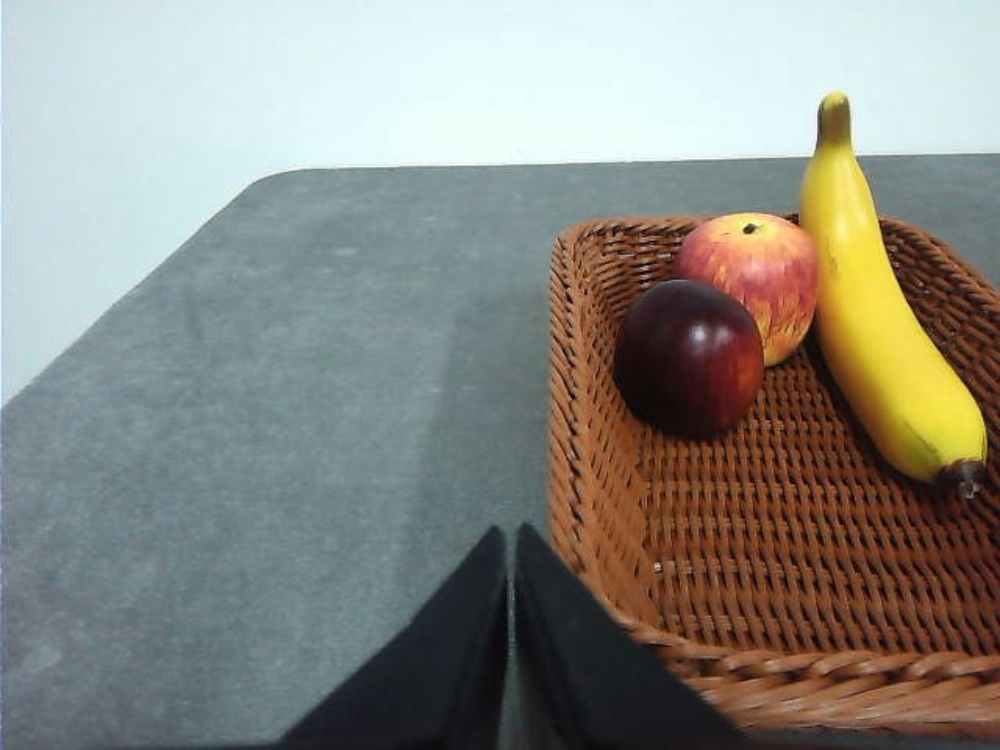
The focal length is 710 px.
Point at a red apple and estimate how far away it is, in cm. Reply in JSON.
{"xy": [755, 257], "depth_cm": 32.4}
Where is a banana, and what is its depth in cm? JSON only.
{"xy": [922, 417], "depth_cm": 27.1}
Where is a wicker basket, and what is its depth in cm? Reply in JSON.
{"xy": [814, 586], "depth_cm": 24.5}
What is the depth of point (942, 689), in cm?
16.0
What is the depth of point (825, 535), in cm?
26.4
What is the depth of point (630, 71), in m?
0.65
